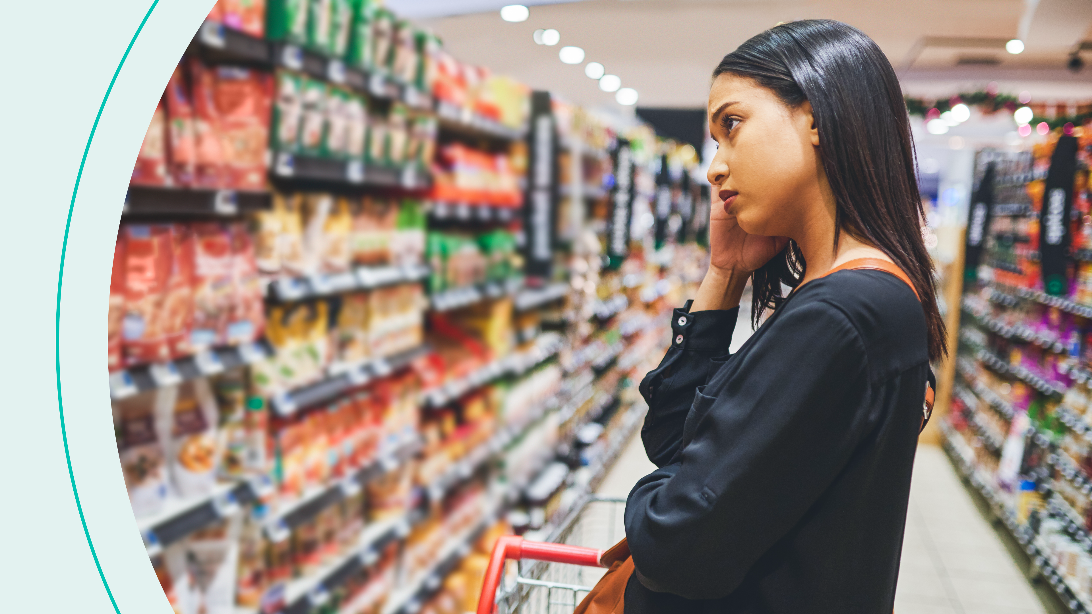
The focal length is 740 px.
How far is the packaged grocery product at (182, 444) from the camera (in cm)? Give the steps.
Edge pixels: (178, 383), (205, 491)
Physical size ≈ 29.3 cm
Size in pixels = √((205 - 178)² + (491 - 383)²) = 111 px
Depth = focal length × physical size / size in pixels = 740 × 29.3 / 111 = 195.3 cm
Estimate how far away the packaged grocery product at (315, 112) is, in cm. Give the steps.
Edge pixels: (316, 80), (311, 154)
Physical size ≈ 22.8 cm
Size in pixels = √((316 - 311)² + (154 - 80)²) = 74 px
Depth = focal length × physical size / size in pixels = 740 × 22.8 / 74 = 228.0 cm
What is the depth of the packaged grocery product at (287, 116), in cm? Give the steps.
Edge pixels: (291, 73), (283, 150)
Physical size ≈ 22.3 cm
Size in pixels = √((291 - 283)² + (150 - 73)²) = 77 px
Depth = focal length × physical size / size in pixels = 740 × 22.3 / 77 = 214.3 cm
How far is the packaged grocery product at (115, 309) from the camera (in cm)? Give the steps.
Edge pixels: (117, 237), (117, 370)
Physical size ≈ 30.1 cm
Size in pixels = 370 - 237 = 133 px
Depth = focal length × physical size / size in pixels = 740 × 30.1 / 133 = 167.5 cm
